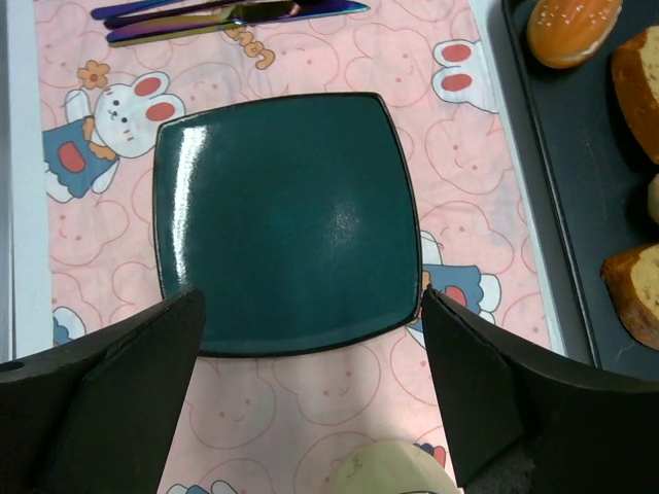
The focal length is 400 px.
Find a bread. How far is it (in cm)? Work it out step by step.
Position in the image: (630, 273)
Edges: (630, 250), (630, 333)
Apparent span = 333 - 250 = 83 px
True span ≈ 5.9 cm
Distance from the camera = focal length · true span / apparent span = 400 · 5.9 / 83 = 28.4 cm
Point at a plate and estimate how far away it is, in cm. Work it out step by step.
Position in the image: (284, 210)
Edges: (157, 242), (415, 209)
Apparent span = √((415 - 157)² + (242 - 209)²) = 260 px
True span ≈ 18.6 cm
Distance from the camera = focal length · true span / apparent span = 400 · 18.6 / 260 = 28.6 cm
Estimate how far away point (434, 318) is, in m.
0.134
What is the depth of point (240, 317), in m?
0.281
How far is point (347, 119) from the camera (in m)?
0.295
